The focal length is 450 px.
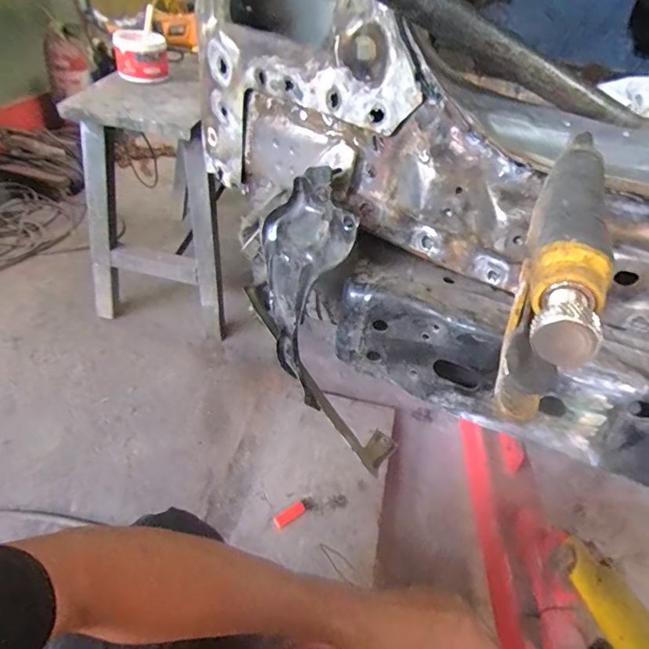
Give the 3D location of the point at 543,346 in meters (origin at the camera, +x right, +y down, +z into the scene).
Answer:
(0.064, 0.007, 0.131)

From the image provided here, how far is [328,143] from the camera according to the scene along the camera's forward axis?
1.327 ft

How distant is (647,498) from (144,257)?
52.65 inches

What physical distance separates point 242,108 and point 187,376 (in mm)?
849

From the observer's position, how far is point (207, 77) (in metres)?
0.464

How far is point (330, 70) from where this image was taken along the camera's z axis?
366 mm

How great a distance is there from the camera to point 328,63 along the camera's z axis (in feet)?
1.199

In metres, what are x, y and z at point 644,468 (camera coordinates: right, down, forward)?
(0.265, 0.119, 0.372)

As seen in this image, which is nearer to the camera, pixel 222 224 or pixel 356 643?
pixel 356 643

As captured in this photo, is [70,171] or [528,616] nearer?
[528,616]

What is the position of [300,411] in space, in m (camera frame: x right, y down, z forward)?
(-0.059, 0.215, 1.107)

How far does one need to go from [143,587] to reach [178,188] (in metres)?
1.504

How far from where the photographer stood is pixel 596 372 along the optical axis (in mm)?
347

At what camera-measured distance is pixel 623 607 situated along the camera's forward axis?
0.523 meters

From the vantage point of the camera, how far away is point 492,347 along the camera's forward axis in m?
0.373

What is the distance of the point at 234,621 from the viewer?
1.180 ft

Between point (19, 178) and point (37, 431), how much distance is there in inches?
38.76

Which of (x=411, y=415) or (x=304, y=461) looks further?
(x=411, y=415)

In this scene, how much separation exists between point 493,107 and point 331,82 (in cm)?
13.0

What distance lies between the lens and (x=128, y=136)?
1850 mm

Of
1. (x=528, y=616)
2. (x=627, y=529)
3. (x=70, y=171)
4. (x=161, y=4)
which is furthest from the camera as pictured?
(x=70, y=171)

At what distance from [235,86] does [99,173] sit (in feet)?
2.398

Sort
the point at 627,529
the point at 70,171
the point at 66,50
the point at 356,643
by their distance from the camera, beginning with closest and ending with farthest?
the point at 356,643
the point at 627,529
the point at 70,171
the point at 66,50
